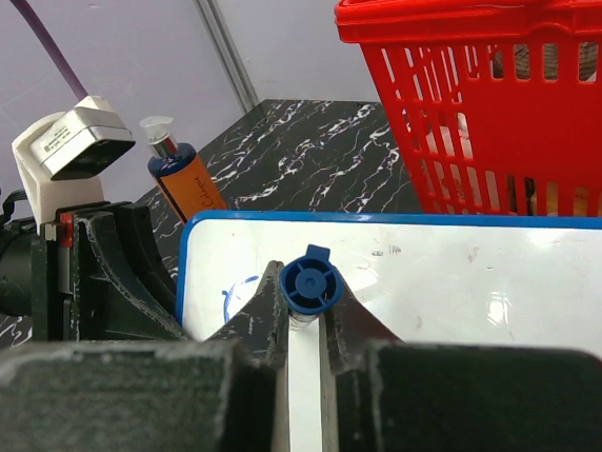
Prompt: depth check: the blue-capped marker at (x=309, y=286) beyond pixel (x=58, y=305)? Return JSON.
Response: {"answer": false}

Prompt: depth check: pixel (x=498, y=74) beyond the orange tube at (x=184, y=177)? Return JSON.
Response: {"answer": false}

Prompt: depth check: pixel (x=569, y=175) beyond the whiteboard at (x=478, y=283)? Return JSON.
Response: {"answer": true}

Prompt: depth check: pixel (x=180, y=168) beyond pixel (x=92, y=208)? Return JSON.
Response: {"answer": true}

